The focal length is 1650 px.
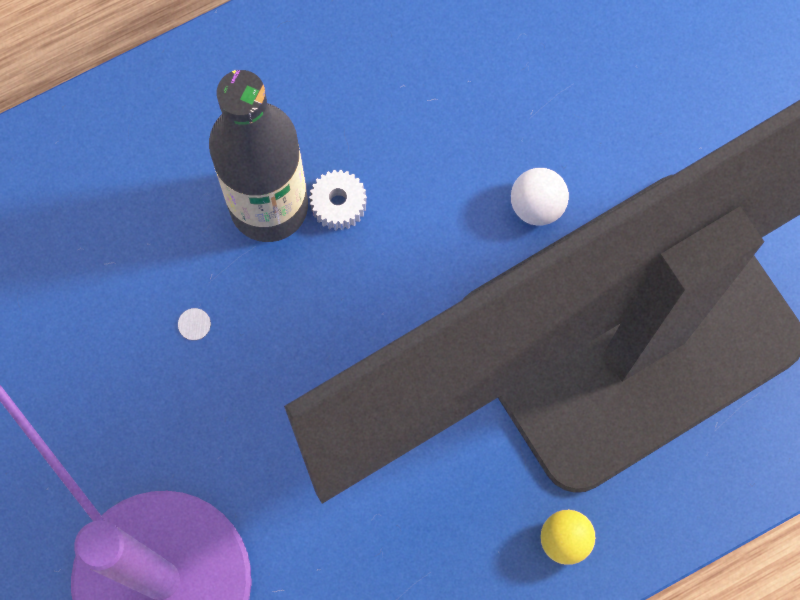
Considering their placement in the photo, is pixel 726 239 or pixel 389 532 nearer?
pixel 726 239

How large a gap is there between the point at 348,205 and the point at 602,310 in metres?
0.27

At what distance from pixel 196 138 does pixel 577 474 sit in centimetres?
38.4

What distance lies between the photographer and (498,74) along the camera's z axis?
1.27 m

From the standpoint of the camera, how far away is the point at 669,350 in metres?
1.19

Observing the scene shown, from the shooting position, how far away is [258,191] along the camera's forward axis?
111.7cm

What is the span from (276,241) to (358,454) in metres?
0.29

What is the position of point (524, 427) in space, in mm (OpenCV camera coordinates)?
(90, 92, 1193)

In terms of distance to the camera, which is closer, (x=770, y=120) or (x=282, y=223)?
(x=770, y=120)

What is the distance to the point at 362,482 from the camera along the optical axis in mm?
1193

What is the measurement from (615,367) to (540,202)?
0.433 feet

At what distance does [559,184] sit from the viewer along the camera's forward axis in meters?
1.21

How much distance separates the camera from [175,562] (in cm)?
116.5

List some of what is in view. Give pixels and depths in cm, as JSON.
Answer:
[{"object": "bottle", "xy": [257, 160], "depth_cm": 108.2}]

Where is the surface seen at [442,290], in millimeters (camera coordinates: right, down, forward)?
(32, -7, 1228)

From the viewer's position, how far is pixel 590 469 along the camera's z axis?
3.890 ft

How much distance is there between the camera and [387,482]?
1.19 metres

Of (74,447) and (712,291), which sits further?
(74,447)
